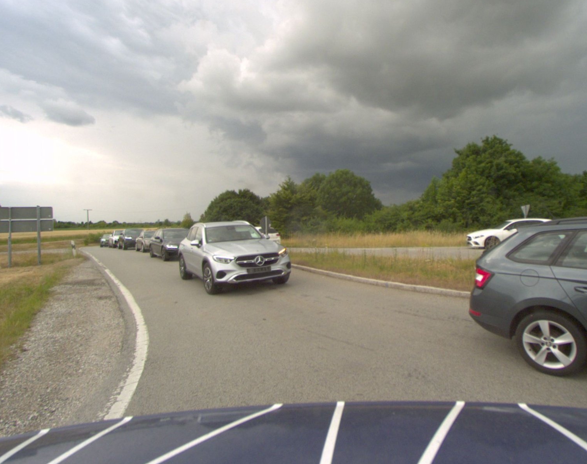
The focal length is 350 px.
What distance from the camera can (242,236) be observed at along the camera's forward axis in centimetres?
975

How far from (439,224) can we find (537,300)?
28595 millimetres

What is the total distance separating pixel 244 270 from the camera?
773 cm

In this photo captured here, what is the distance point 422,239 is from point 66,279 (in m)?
18.8

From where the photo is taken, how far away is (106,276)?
13.6m

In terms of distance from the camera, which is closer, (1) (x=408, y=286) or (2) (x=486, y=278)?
(2) (x=486, y=278)

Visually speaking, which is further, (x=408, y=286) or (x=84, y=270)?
(x=84, y=270)

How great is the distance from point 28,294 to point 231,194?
2065 inches

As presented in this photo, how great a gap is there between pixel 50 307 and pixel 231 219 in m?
42.1

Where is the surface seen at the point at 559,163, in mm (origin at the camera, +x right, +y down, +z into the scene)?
(25504, -6563, 30447)

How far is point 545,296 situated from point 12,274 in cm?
1962

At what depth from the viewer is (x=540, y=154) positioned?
3153cm

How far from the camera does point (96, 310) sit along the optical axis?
8.37m

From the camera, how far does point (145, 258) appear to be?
65.4 ft

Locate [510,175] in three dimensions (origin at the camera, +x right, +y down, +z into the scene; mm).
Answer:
(20241, -5176, 30195)

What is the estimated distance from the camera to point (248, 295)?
27.5ft

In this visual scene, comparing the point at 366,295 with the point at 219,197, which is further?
the point at 219,197

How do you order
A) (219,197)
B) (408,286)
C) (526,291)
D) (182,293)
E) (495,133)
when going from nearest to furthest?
(526,291) < (408,286) < (182,293) < (495,133) < (219,197)

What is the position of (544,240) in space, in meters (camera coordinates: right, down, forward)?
(2.48, 0.09, 3.16)

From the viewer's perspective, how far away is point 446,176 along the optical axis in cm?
3630

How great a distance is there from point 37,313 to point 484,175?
112 ft

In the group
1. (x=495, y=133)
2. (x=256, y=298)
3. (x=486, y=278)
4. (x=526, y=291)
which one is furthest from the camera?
(x=495, y=133)

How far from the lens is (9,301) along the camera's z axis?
980 cm
